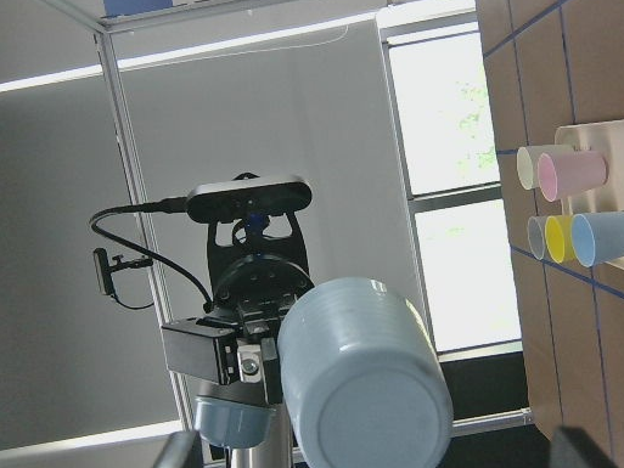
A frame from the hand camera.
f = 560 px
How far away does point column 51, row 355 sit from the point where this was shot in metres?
Roughly 2.676 meters.
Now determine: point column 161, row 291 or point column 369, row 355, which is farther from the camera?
point column 161, row 291
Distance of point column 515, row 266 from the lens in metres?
It's about 1.428 meters away.
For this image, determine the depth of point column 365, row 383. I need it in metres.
Its depth is about 0.259 meters.
